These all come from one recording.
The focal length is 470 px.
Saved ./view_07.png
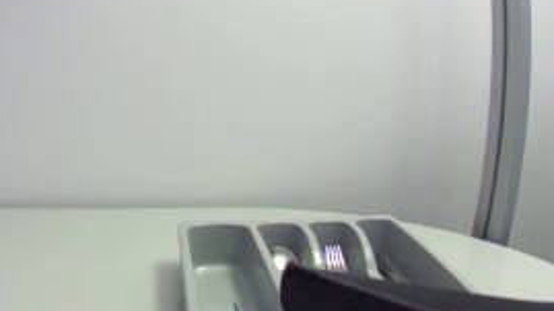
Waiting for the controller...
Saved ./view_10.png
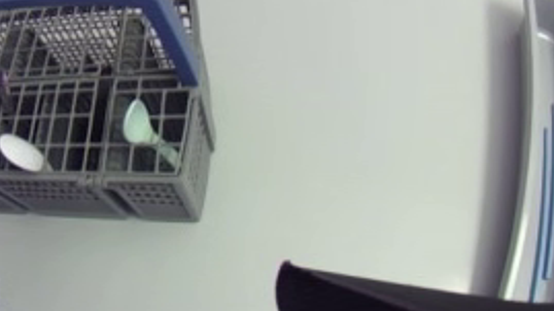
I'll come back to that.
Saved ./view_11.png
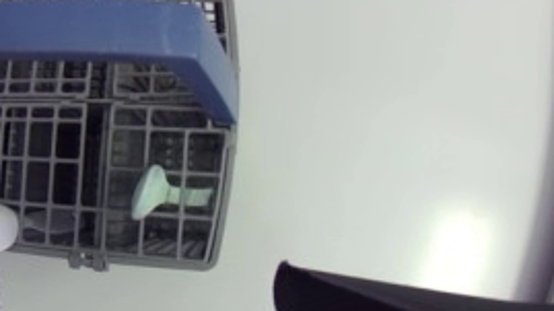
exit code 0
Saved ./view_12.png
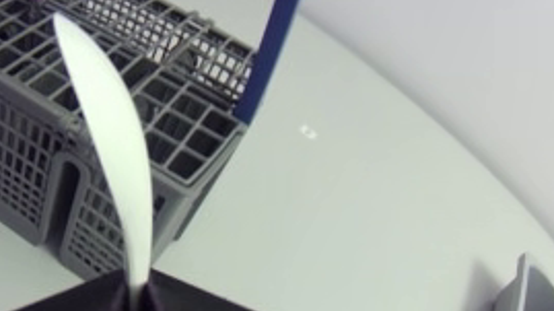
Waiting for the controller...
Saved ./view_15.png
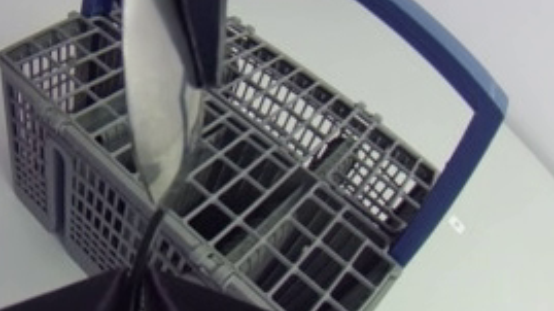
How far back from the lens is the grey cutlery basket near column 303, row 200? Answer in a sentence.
The z-distance from the camera to the grey cutlery basket near column 303, row 200 is 21.0 cm.
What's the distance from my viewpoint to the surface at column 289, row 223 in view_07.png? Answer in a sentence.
Along the camera's viewing axis, the surface at column 289, row 223 in view_07.png is 57.5 cm out.
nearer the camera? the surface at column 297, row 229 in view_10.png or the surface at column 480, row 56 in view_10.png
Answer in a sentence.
Comparing the surface at column 297, row 229 in view_10.png and the surface at column 480, row 56 in view_10.png, the smaller distance from the camera belongs to the surface at column 297, row 229 in view_10.png.
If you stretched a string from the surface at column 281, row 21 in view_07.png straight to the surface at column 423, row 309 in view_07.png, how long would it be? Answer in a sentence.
Taking depth into account, the surface at column 281, row 21 in view_07.png and the surface at column 423, row 309 in view_07.png are 77.1 cm apart.
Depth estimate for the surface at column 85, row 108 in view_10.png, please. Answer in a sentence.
The surface at column 85, row 108 in view_10.png is at a depth of 30.1 cm.
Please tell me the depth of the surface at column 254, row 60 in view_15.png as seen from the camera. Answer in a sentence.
Looking through the camera, the surface at column 254, row 60 in view_15.png is about 28.3 cm away.
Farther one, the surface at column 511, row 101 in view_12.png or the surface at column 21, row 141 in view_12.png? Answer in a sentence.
Of the surface at column 511, row 101 in view_12.png and the surface at column 21, row 141 in view_12.png, the more distant from the viewpoint is the surface at column 511, row 101 in view_12.png.
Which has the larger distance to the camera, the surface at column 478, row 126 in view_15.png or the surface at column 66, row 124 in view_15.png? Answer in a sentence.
Between the surface at column 66, row 124 in view_15.png and the surface at column 478, row 126 in view_15.png, the one that lies farther from the camera is the surface at column 66, row 124 in view_15.png.
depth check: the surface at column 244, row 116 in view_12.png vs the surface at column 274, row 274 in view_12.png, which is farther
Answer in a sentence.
Of the surface at column 244, row 116 in view_12.png and the surface at column 274, row 274 in view_12.png, the one with the larger depth is the surface at column 274, row 274 in view_12.png.
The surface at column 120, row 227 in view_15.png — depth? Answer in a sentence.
Looking through the camera, the surface at column 120, row 227 in view_15.png is about 21.5 cm away.
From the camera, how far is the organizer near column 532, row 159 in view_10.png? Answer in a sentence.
Looking through the camera, the organizer near column 532, row 159 in view_10.png is about 36.4 cm away.
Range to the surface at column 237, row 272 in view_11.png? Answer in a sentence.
The range from the camera to the surface at column 237, row 272 in view_11.png is 31.7 cm.
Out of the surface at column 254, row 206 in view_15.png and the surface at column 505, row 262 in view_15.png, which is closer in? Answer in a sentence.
The surface at column 254, row 206 in view_15.png and the surface at column 505, row 262 in view_15.png differ in depth, and the closer of them is the surface at column 254, row 206 in view_15.png.
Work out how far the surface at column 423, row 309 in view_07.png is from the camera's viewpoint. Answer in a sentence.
Along the camera's viewing axis, the surface at column 423, row 309 in view_07.png is 6.4 cm out.
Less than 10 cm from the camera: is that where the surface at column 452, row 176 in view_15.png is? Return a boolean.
False
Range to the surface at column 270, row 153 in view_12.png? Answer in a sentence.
The distance between the camera and the surface at column 270, row 153 in view_12.png comes out to 44.4 cm.
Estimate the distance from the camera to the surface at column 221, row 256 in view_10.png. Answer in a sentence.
The camera sees the surface at column 221, row 256 in view_10.png at a depth of 37.7 cm.
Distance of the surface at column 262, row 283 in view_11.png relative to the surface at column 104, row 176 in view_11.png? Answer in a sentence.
As the crow flies, the surface at column 104, row 176 in view_11.png to the surface at column 262, row 283 in view_11.png is 15.8 cm.
